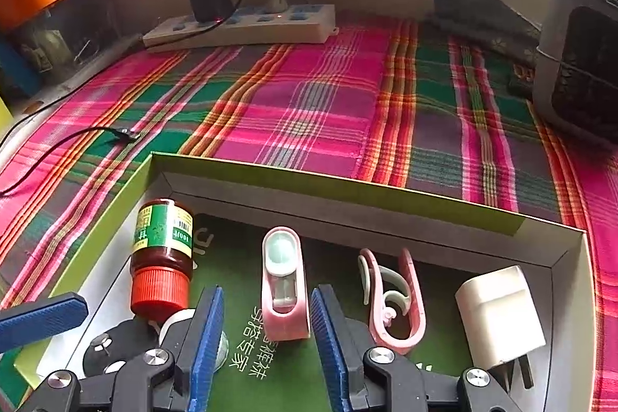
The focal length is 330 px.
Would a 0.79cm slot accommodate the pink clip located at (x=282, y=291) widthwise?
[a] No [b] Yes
[a] No
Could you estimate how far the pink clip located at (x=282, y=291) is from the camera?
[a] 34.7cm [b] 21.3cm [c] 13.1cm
[c] 13.1cm
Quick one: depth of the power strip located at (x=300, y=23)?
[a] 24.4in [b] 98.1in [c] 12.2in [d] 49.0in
[c] 12.2in
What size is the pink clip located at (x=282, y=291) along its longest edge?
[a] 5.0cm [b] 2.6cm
[a] 5.0cm
